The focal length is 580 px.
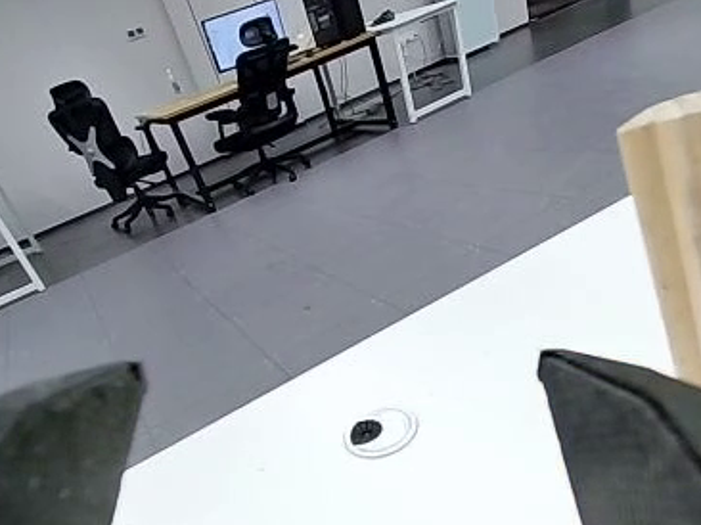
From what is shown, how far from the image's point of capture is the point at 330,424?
1.507 feet

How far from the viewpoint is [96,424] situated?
3.08 inches

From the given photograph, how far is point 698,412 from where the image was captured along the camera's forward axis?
0.068 meters

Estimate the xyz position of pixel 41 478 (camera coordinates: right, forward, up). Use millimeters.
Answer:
(-37, 63, -25)

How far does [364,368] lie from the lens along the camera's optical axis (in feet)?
1.695

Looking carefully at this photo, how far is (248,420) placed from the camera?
48.6cm

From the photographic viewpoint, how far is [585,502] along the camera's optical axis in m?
0.085

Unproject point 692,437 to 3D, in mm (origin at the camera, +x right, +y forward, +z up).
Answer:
(37, 64, -19)

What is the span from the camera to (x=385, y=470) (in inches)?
15.86

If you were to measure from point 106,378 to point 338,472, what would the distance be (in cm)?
35.6

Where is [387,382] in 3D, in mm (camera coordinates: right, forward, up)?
(32, 492, -103)

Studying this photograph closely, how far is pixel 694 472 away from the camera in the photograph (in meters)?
0.062

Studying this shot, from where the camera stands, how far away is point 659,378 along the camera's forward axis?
0.249ft
